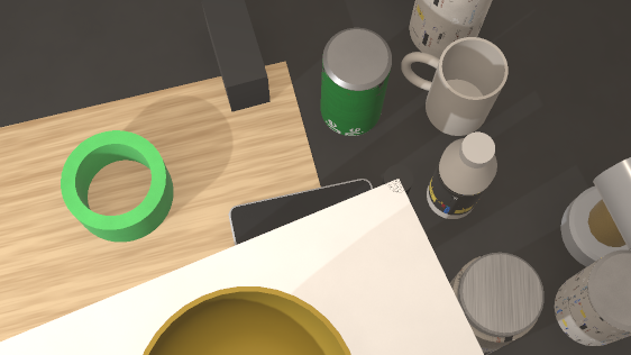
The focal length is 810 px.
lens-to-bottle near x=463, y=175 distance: 742 mm.
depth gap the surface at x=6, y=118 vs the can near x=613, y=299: 169 mm.
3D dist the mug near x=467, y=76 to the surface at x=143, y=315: 514 mm.
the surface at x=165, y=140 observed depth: 868 mm.
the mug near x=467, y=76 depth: 882 mm.
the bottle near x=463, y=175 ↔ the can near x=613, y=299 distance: 171 mm.
